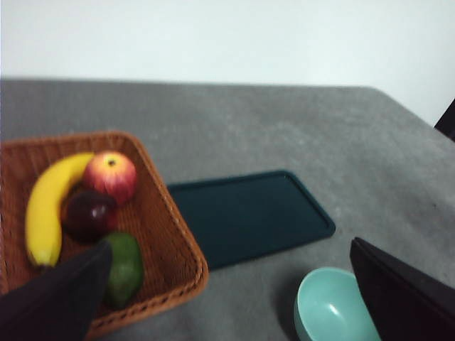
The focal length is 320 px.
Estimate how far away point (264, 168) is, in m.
0.64
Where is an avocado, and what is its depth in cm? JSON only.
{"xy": [125, 280], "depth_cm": 33.5}
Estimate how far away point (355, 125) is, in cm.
90.2
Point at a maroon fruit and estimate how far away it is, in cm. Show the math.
Position in the image: (89, 212)
Edge pixels: (89, 190), (89, 241)
Size in pixels = 241 − 190 = 51 px
True size ≈ 6.2 cm
Depth = focal length × true size ÷ size in pixels = 320 × 6.2 ÷ 51 = 38.9 cm
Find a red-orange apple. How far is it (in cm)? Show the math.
Position in the image: (109, 174)
Edge pixels: (89, 162), (135, 186)
Size in pixels = √((135 − 89)² + (186 − 162)²) = 52 px
True size ≈ 6.5 cm
Depth = focal length × true size ÷ size in pixels = 320 × 6.5 ÷ 52 = 40.0 cm
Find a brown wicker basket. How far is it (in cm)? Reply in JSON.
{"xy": [175, 277], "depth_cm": 38.4}
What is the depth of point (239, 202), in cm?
54.5
